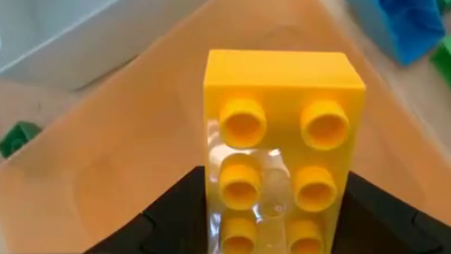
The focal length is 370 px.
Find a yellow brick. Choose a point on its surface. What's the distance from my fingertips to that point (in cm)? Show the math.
Where the fingertips would meet: at (263, 179), depth ~ 10.9 cm
Yellow brick: at (278, 189), depth ~ 8.4 cm
Ahead = object depth - fingertip depth = 8.4 - 10.9 = -2.5 cm
Right of the fingertips ~ 0.1 cm
Down from the fingertips ~ -0.2 cm
Total distance = sqrt(ahead**2 + right**2 + down**2) = sqrt((-2.5)**2 + 0.1**2 + (-0.2)**2) = 2.5 cm
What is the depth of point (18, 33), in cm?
32.0
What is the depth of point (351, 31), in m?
0.258
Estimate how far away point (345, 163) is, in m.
0.081
